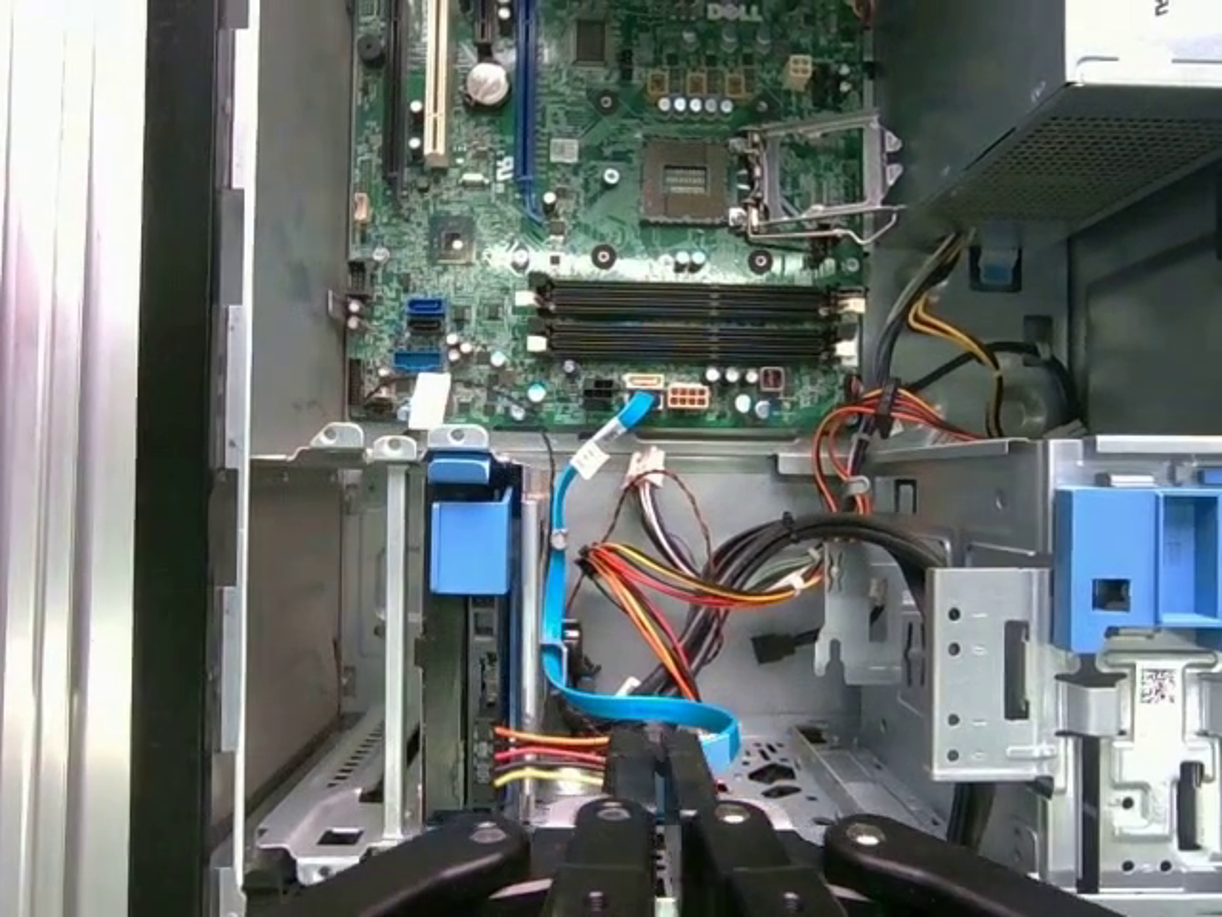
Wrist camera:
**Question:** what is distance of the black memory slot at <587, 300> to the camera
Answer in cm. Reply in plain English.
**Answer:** Along the camera's viewing axis, the black memory slot at <587, 300> is 35.2 centimetres out.

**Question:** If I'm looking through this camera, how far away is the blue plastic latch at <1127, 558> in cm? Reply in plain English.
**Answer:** The picture puts the blue plastic latch at <1127, 558> at a depth of 20.6 centimetres.

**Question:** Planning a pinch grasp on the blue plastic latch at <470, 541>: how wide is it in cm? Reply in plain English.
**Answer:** The true width of the blue plastic latch at <470, 541> is 2.2 centimetres.

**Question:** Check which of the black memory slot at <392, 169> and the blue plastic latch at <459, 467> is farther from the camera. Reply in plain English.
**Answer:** From the camera's viewpoint, the farther of the black memory slot at <392, 169> and the blue plastic latch at <459, 467> is the black memory slot.

